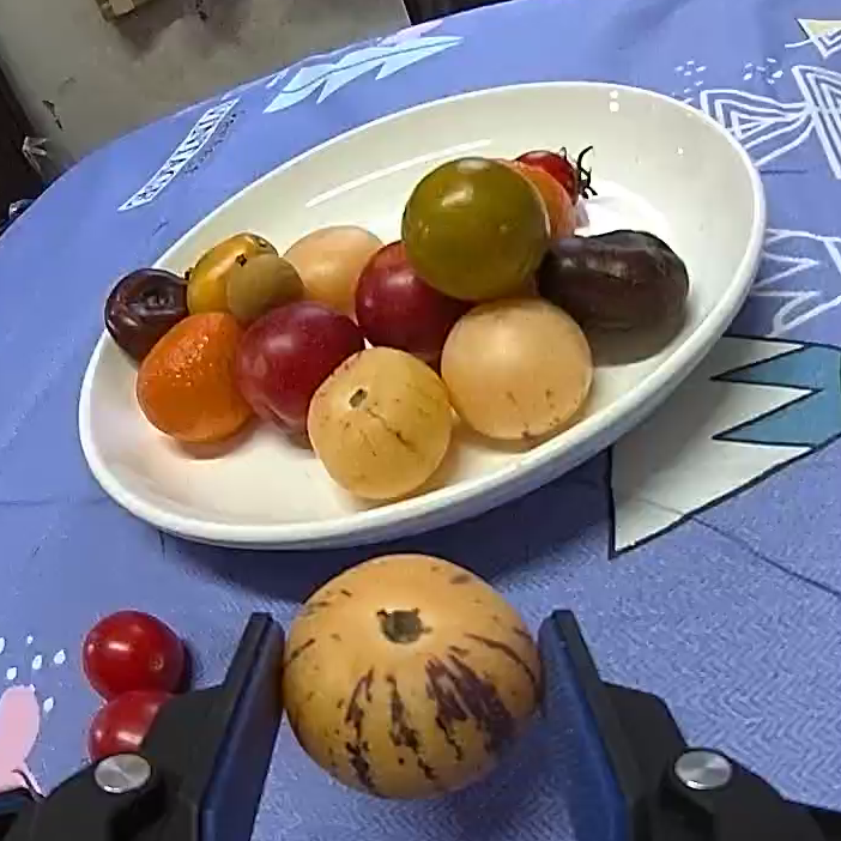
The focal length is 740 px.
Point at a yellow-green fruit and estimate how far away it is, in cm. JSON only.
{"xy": [409, 682], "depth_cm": 10.6}
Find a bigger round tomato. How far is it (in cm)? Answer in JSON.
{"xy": [128, 649], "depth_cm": 18.2}
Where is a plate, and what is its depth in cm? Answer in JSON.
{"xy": [667, 174], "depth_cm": 25.3}
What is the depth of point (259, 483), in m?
0.230
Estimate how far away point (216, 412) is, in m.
0.236
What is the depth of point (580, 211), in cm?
27.2
